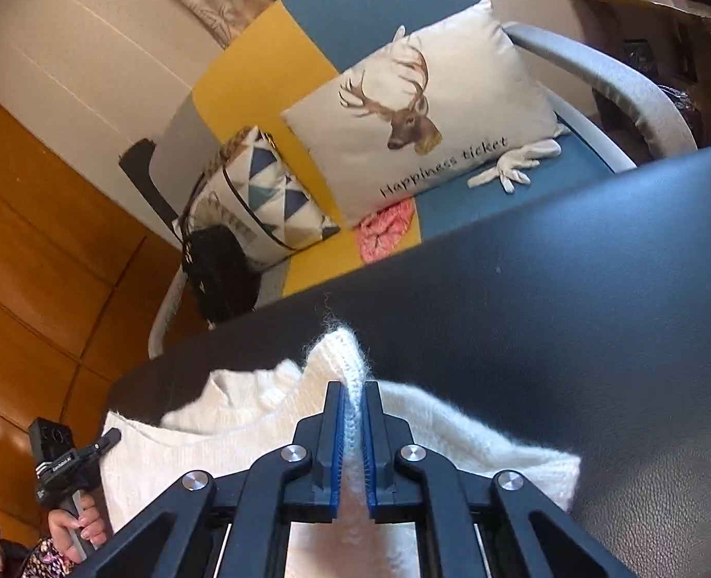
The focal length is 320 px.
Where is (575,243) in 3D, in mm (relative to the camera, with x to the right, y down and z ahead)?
(150, -33, 179)

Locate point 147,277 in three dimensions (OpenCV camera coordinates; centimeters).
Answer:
(-103.4, -7.1, 133.8)

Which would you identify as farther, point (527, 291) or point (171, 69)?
point (171, 69)

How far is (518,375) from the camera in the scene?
0.531 feet

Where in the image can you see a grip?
[61,466]

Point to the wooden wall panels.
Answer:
(23, 254)

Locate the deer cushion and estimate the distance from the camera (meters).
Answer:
(426, 114), 0.509 meters

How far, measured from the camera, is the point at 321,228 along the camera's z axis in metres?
0.77

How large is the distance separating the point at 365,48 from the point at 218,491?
0.75m

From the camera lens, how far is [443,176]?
1.933ft

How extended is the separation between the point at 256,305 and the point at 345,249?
310 millimetres

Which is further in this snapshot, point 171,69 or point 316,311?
point 171,69

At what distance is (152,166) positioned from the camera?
916 millimetres

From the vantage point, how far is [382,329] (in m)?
0.25

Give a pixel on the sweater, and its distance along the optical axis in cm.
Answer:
(488, 440), 14.1 cm

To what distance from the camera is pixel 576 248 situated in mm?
177

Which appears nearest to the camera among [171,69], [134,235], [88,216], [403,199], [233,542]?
[233,542]

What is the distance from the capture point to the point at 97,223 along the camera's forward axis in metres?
1.15

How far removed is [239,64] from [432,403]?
2.796ft

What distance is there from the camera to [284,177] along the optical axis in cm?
71.6

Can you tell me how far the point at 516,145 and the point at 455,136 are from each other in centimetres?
12.0
